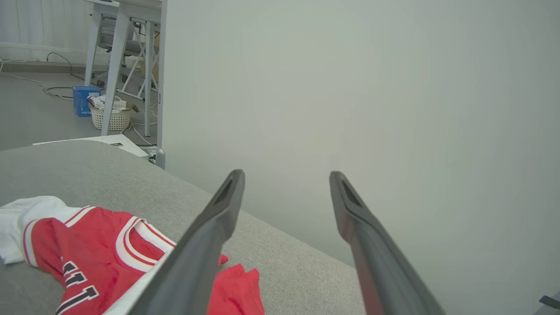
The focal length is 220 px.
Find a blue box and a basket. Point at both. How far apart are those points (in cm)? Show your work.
Blue box: at (82, 92), depth ≈ 141.1 cm
Basket: at (119, 121), depth ≈ 137.3 cm
Offset in the image plane ≈ 36.4 cm
Depth offset = 141.1 − 137.3 = 3.8 cm
Straight-line distance = √(offset in the image plane² + depth offset²) = √(36.4² + 3.8²) = 36.6 cm
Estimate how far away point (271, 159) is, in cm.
62.0
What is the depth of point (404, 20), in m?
0.41
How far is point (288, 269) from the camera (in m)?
0.35
